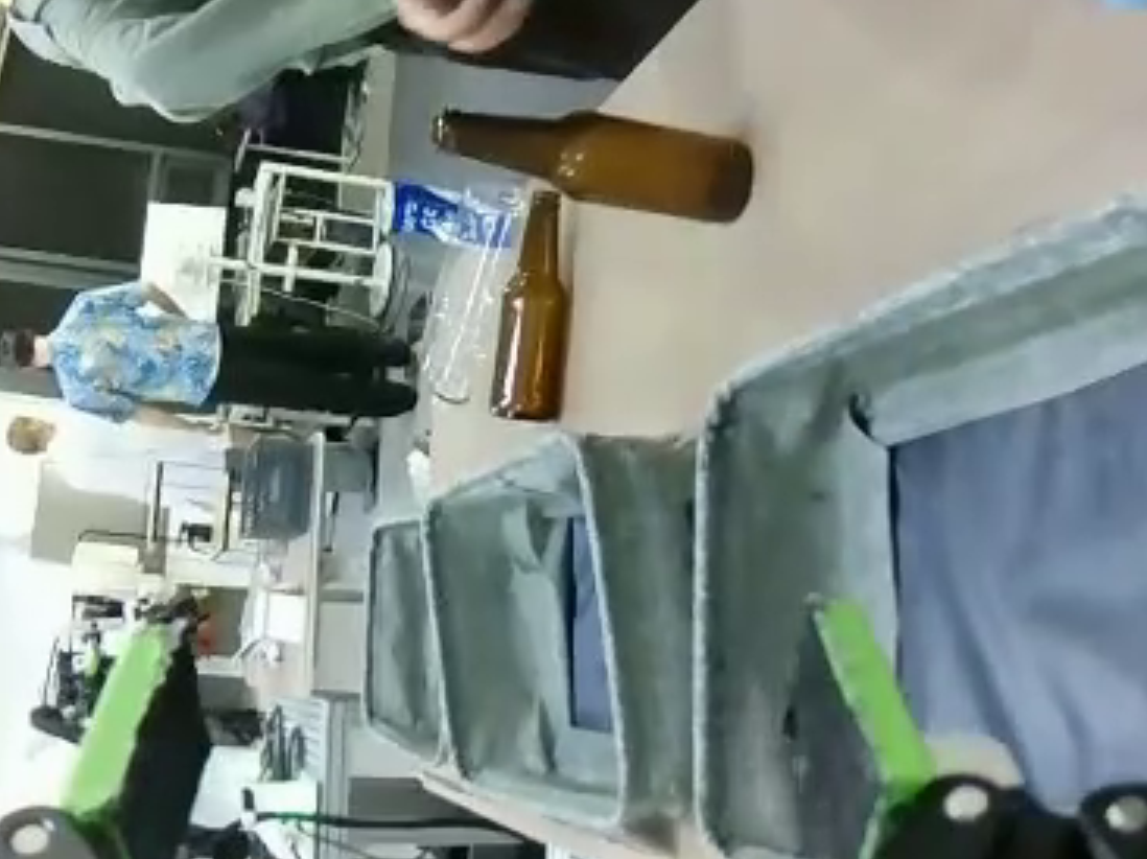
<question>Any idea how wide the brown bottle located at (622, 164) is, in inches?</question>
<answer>2.0 in.</answer>
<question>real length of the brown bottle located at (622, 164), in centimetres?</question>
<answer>19.4 cm.</answer>
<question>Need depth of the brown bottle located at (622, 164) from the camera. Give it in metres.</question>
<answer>0.644 m.</answer>
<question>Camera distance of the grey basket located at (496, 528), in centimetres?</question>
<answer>83.0 cm.</answer>
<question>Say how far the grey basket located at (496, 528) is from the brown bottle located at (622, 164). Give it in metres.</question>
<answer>0.315 m.</answer>
